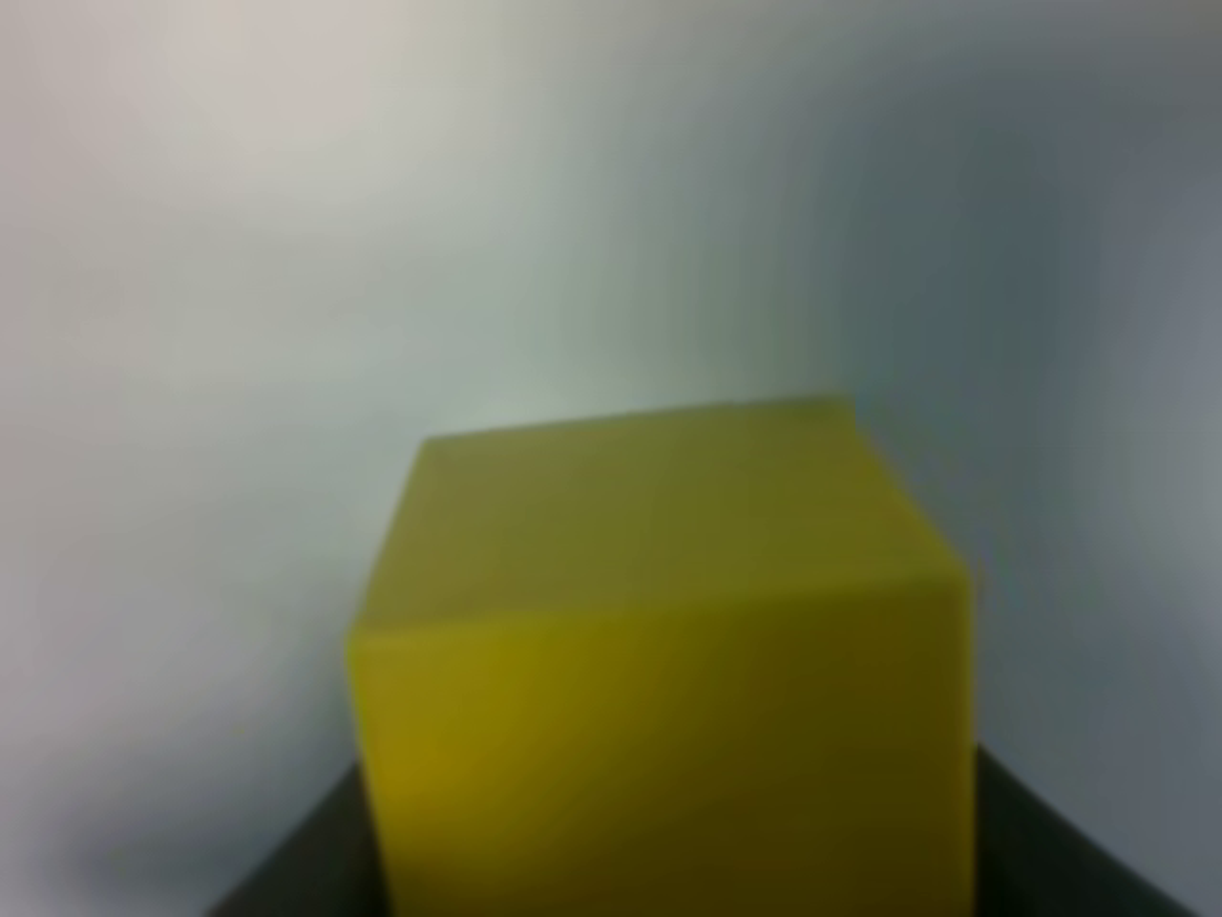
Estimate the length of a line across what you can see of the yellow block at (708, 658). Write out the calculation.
Actual size ≈ 4.4 cm
Edge pixels: (350, 658), (969, 658)
Apparent size = 969 - 350 = 619 px
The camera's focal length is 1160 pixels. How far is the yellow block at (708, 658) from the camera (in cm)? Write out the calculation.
Distance = focal length · actual size / apparent size = 1160 · 4.4 / 619 = 8.2 cm
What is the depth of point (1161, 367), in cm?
11.5
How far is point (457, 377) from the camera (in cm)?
11.2
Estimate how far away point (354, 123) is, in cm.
10.5
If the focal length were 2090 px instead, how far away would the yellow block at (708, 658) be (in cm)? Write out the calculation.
Distance = focal length · actual size / apparent size = 2090 · 4.4 / 619 = 14.9 cm
